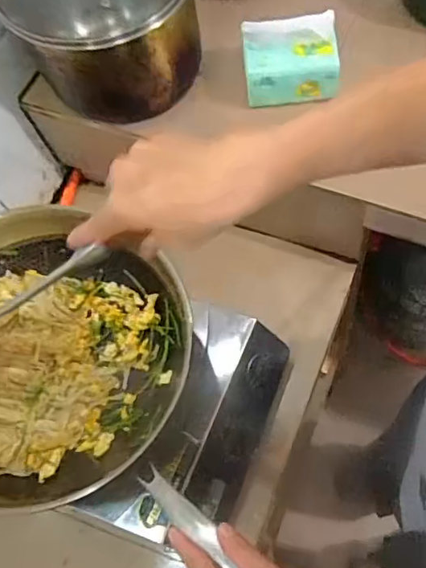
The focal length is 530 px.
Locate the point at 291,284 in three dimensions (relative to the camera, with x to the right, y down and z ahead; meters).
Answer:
(0.132, 0.005, 0.866)

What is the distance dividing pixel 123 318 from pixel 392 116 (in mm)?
397

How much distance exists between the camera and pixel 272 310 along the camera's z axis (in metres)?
0.891

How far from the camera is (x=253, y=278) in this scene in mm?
872

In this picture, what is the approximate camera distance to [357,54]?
0.781 meters

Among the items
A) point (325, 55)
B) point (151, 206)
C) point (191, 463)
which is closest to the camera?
point (151, 206)

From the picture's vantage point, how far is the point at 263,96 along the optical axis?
73.8 cm

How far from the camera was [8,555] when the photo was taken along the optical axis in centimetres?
76.9

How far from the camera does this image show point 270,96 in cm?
73.8

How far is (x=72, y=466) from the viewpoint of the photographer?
0.579 meters

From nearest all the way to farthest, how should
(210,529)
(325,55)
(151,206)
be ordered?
(151,206)
(210,529)
(325,55)

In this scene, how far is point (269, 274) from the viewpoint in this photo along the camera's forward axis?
86.6 centimetres

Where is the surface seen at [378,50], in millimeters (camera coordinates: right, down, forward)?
(241, -326, 780)

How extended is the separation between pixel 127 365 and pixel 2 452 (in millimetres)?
155

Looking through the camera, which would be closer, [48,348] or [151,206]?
[151,206]

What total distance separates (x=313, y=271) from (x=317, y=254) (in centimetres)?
2.6

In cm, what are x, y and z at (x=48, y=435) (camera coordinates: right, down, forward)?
(-17.1, 16.7, 59.1)

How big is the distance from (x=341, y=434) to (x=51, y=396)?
0.881 m

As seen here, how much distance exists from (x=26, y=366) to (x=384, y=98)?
45.9 centimetres

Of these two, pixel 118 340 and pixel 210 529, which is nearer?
pixel 210 529

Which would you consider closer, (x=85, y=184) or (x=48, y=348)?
(x=48, y=348)

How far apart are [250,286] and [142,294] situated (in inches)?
10.74

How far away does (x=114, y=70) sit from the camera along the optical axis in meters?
0.706
